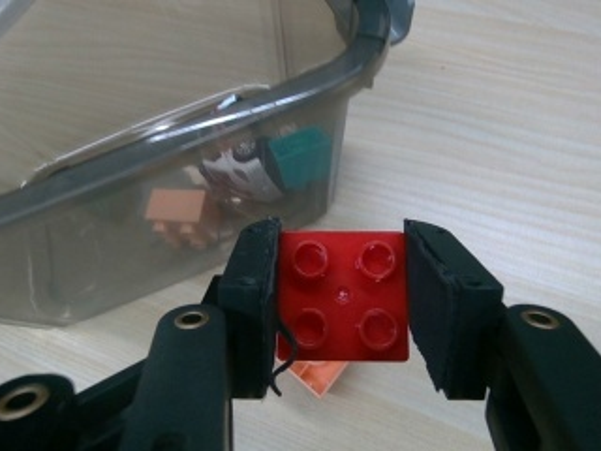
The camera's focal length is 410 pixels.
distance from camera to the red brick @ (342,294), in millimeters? 99
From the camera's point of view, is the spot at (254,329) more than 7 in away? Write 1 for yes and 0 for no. 0
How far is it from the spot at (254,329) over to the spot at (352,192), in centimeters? 19.1
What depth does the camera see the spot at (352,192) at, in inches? 10.2
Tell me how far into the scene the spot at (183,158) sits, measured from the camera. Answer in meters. 0.126
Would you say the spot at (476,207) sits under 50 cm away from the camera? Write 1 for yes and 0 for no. 1
